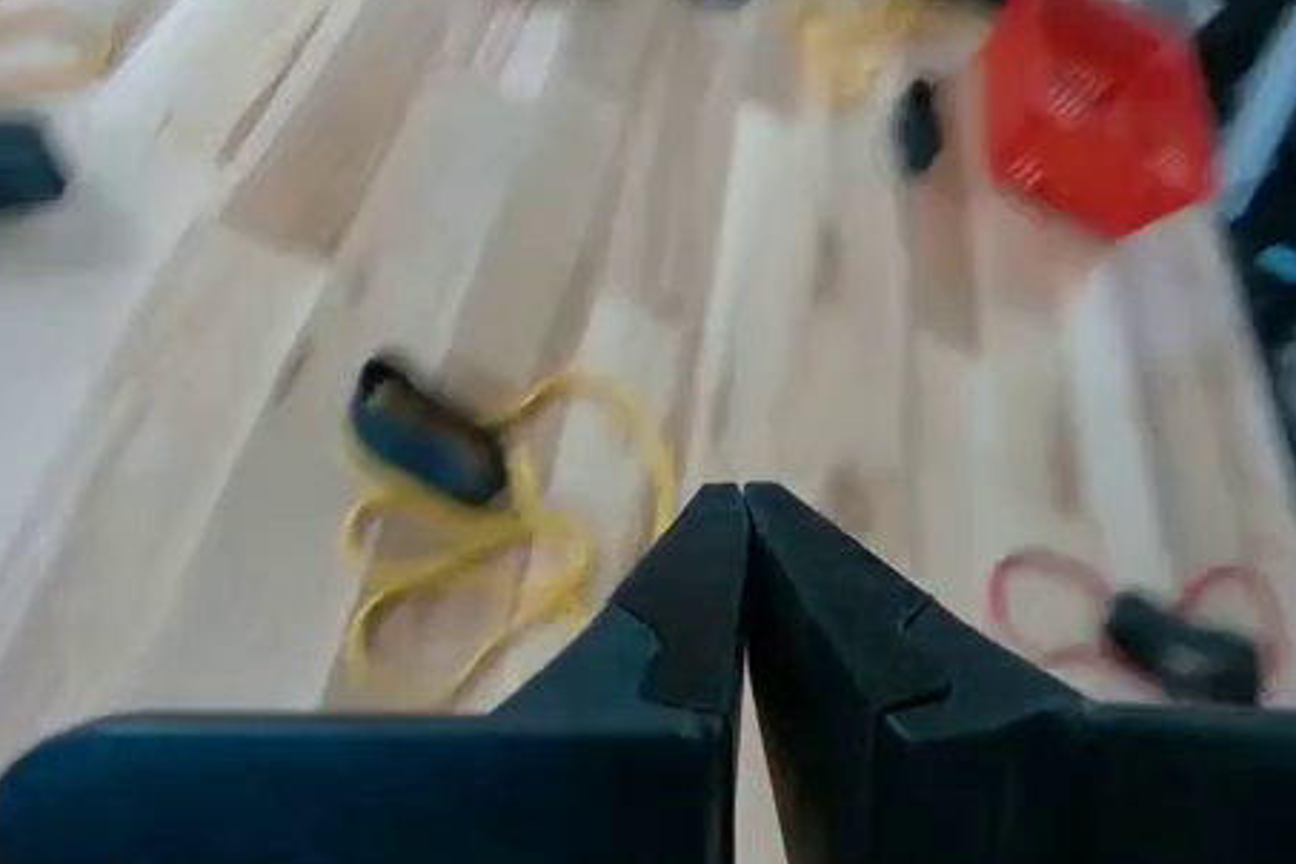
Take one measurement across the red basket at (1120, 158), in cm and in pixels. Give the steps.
True span ≈ 13.5 cm
Edge pixels: (985, 54), (1212, 168)
Span in the image = √((1212 − 985)² + (168 − 54)²) = 254 px
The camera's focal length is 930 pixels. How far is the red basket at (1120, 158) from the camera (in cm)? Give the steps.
Distance = focal length × true span / span in the image = 930 × 13.5 / 254 = 49.4 cm
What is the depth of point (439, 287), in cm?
31.7
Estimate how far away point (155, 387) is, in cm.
26.1
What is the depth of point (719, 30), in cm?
46.2
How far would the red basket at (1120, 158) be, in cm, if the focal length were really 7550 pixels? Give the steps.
Distance = focal length × true span / span in the image = 7550 × 13.5 / 254 = 401.3 cm
